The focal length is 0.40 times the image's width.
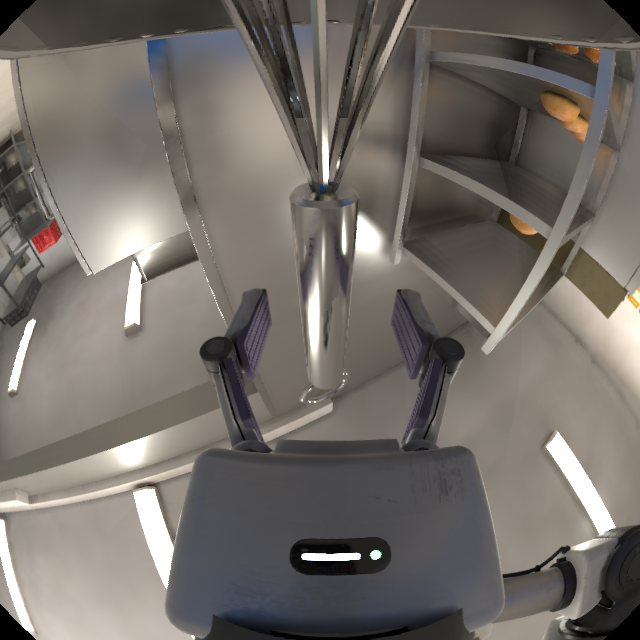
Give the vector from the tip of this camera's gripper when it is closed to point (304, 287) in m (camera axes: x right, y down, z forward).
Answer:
(-0.014, -0.013, -0.017)

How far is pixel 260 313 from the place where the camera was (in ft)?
0.408

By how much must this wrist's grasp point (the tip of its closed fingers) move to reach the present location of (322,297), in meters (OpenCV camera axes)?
(-0.005, -0.008, -0.018)

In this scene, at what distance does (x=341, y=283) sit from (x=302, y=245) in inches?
1.01

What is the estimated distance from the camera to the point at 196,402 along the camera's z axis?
1.005 m

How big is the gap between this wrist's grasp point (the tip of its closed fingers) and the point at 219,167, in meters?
0.451

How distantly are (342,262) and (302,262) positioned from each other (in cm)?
1.7

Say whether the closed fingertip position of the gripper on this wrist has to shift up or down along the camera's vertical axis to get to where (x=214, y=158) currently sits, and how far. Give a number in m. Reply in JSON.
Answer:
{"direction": "up", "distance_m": 0.305}

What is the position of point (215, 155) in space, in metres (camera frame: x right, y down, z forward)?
(-0.198, -0.312, 0.392)

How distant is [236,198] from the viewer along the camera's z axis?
0.478 m

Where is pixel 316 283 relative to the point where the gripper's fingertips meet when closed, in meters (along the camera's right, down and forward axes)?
(-0.008, -0.014, -0.024)

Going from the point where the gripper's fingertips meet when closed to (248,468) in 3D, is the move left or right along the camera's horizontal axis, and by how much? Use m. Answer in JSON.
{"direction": "left", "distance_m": 0.022}

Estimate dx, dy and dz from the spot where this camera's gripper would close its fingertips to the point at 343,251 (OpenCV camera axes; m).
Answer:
(0.003, -0.026, -0.034)

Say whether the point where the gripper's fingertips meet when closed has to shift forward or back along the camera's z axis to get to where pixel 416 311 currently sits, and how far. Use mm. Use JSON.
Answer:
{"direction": "back", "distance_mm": 19}

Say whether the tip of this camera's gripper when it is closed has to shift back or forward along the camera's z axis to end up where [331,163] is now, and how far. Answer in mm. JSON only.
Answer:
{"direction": "back", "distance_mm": 59}

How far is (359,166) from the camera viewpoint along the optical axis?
55.3 cm

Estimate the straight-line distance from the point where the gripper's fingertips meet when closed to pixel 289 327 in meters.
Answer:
0.727

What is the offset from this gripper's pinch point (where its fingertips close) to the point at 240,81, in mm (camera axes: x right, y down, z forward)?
(-149, -425, 169)

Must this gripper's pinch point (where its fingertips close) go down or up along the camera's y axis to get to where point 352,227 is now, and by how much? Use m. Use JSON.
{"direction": "up", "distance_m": 0.034}

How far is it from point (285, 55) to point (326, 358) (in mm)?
150
